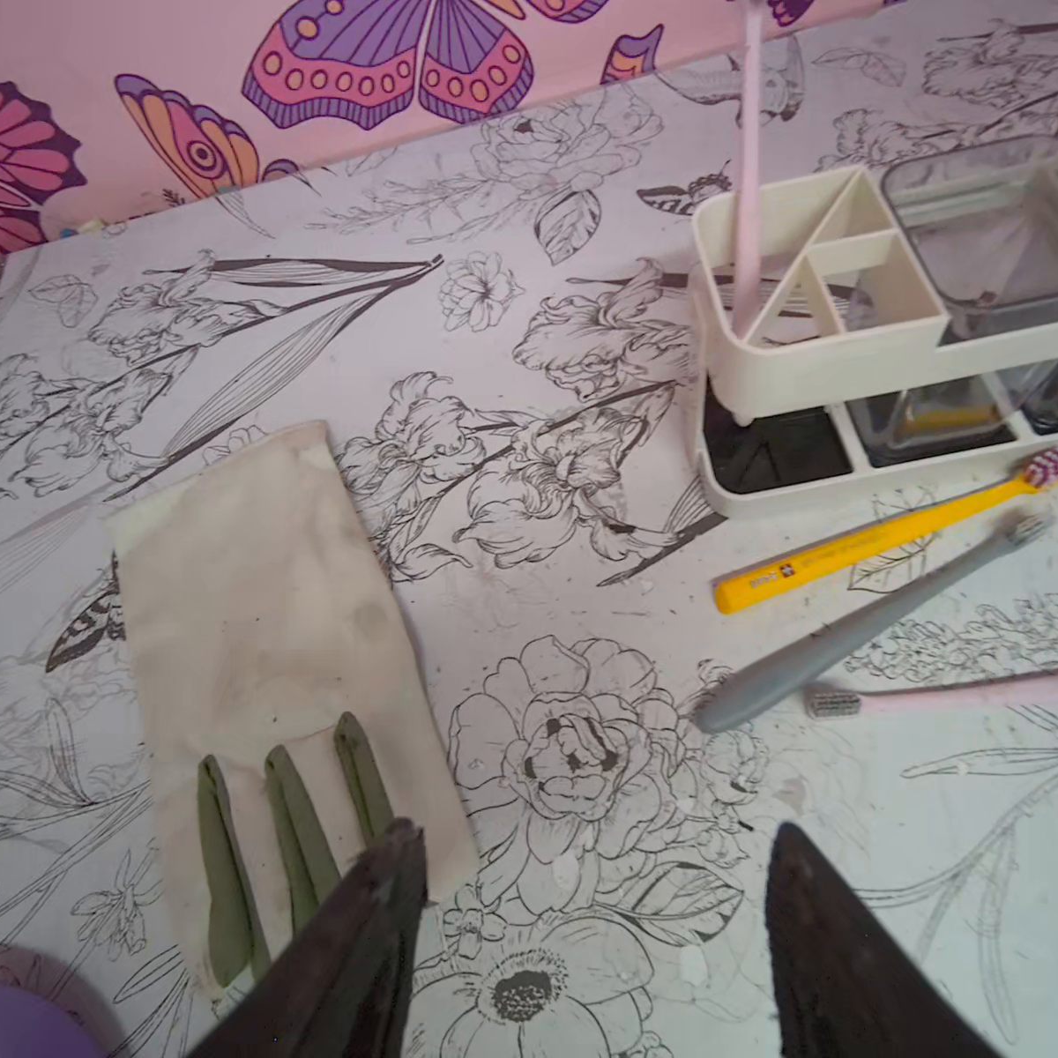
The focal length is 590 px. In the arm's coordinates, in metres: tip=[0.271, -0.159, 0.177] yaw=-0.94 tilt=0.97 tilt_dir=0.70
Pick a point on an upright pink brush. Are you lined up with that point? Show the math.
Upright pink brush: at (748, 182)
Going straight down, the gripper lands at: (635, 857)
Gap right in the image ≈ 0.055 m
Gap up in the image ≈ 0.211 m
Image right, in the arm's axes = (cos(yaw), sin(yaw)) = (cos(-0.94), sin(-0.94)) = (0.590, -0.808)
Image up, in the arm's axes = (-sin(yaw), cos(yaw)) = (0.808, 0.590)
Move = gap right × image right + gap up × image up = 0.055 × (0.590, -0.808) + 0.211 × (0.808, 0.590) = (0.203, 0.080) m
New position = tip + move = (0.271, -0.159) + (0.203, 0.080) = (0.474, -0.079) m
Length of the move = √(0.203² + 0.080²) = 0.218 m
Lined up (within 0.02 m)? 0.218 ≥ 0.02, so no
